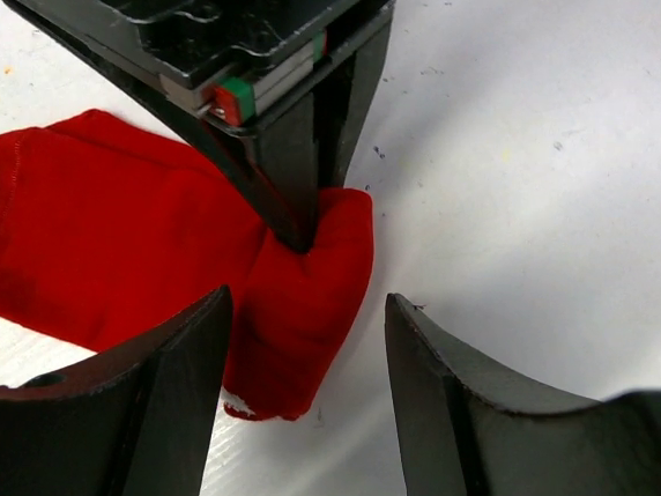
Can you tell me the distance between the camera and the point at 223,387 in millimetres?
148

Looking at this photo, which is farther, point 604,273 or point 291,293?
point 604,273

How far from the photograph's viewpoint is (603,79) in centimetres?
19.6

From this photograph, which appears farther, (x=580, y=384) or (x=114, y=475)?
(x=580, y=384)

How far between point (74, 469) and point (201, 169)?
0.15 meters

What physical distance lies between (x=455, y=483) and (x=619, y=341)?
0.14 meters

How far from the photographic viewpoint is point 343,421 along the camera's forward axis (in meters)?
0.17

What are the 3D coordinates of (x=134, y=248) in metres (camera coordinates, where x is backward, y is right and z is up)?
(-0.181, -0.079, 0.000)

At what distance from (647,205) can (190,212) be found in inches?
7.41

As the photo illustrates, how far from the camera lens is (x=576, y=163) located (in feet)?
0.62

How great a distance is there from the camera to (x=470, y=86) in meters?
0.20

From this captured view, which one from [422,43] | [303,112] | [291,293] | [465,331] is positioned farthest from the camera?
[422,43]

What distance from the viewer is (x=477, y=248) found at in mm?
184

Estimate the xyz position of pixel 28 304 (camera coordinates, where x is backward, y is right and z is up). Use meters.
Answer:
(-0.175, -0.119, -0.022)

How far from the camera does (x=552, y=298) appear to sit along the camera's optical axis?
18.0 centimetres

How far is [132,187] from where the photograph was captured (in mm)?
186

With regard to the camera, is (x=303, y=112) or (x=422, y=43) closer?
(x=303, y=112)

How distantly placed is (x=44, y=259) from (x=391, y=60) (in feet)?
0.55

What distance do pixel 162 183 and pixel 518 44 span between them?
16.6 centimetres

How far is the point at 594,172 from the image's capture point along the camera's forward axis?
189mm

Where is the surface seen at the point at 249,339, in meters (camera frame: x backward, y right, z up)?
(-0.157, -0.028, -0.032)

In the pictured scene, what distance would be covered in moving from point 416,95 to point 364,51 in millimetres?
85

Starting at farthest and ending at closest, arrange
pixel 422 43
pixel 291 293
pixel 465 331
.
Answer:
pixel 422 43, pixel 465 331, pixel 291 293
